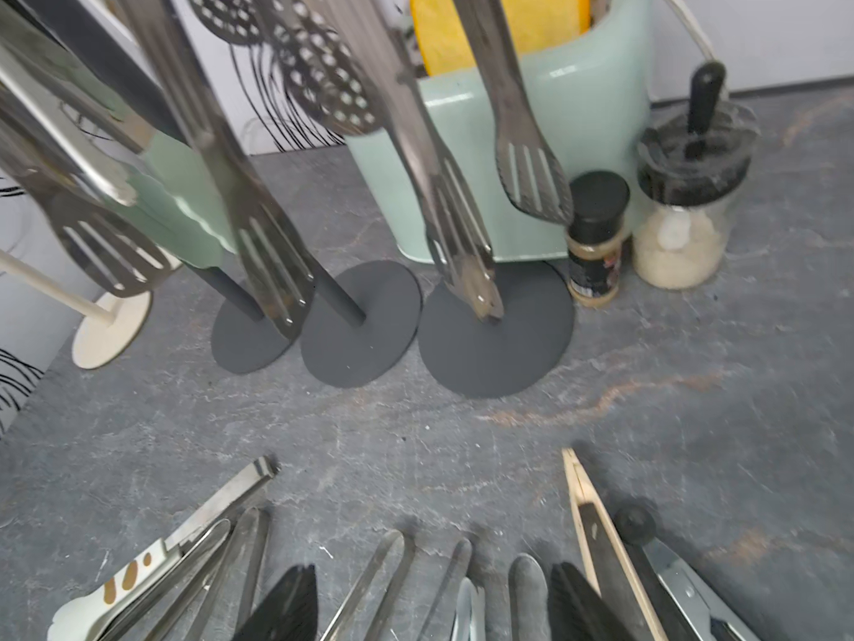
Must the end effector translate rightward to align with the spice jar near x=597, y=233? Answer yes or no. -> Yes.
I need the approach-axis distance from the fingertips to the spice jar near x=597, y=233. No need to be exact. Reply in plain English. -> Around 0.21 m forward.
Vertical offset of the spice jar near x=597, y=233 w.r.t. gripper axis, tool frame. No need to be exact. Reply in plain English. -> Offset is 0.03 m up.
